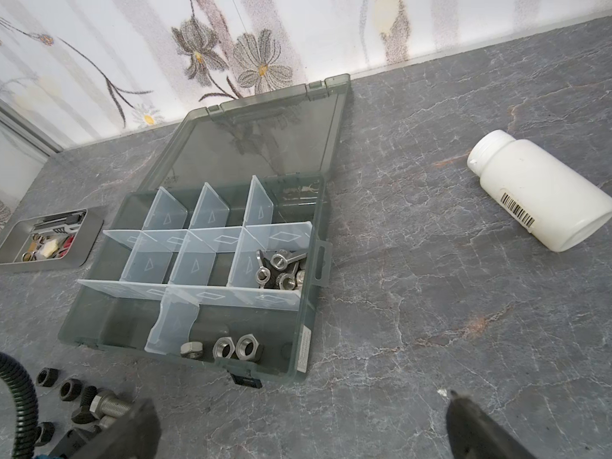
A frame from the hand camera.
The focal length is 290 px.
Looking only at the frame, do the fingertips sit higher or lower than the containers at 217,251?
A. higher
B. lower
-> B. lower
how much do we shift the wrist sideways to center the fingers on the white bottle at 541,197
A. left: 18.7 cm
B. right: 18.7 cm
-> B. right: 18.7 cm
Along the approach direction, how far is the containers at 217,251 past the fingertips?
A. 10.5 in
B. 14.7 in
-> A. 10.5 in
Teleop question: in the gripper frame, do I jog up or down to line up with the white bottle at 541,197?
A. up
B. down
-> A. up
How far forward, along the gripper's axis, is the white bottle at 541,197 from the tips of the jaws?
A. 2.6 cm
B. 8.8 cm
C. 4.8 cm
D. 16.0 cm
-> D. 16.0 cm
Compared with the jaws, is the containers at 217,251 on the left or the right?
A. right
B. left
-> B. left
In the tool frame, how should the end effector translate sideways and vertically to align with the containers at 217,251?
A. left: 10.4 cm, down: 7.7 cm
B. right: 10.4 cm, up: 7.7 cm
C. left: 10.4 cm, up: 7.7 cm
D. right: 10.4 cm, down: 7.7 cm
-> A. left: 10.4 cm, down: 7.7 cm
